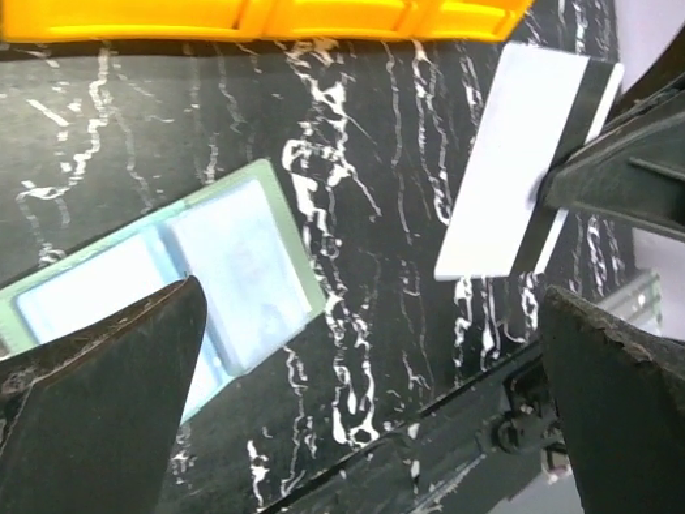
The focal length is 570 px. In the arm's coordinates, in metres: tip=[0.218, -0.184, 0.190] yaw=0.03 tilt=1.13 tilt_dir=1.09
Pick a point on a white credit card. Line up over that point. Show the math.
White credit card: at (553, 91)
Going straight down, the gripper lands at: (110, 268)
Gap right in the picture ~ 0.066 m
Gap up in the picture ~ 0.062 m
Picture right, in the arm's axes = (cos(yaw), sin(yaw)) = (cos(0.03), sin(0.03)) = (1.000, 0.030)
Picture up, in the arm's axes = (-sin(yaw), cos(yaw)) = (-0.030, 1.000)
Move = gap right * picture right + gap up * picture up = 0.066 * (1.000, 0.030) + 0.062 * (-0.030, 1.000) = (0.064, 0.064) m
New position = tip + move = (0.218, -0.184) + (0.064, 0.064) = (0.282, -0.120) m
Distance to move = sqrt(0.064**2 + 0.064**2) = 0.091 m
Lined up already (within 0.02 m)? 0.091 >= 0.02, so no
